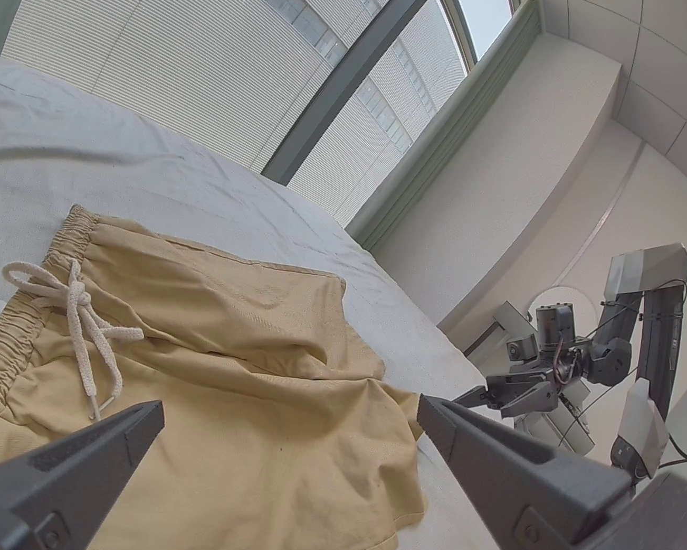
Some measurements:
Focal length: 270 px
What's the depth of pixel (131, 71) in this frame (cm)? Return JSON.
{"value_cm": 67.2}
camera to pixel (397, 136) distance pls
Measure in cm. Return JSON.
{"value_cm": 173.5}
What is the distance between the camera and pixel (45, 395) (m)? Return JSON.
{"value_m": 0.085}
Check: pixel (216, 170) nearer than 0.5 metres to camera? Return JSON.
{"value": false}
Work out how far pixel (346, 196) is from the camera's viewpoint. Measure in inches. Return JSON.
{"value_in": 72.3}
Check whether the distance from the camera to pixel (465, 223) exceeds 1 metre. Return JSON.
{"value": true}
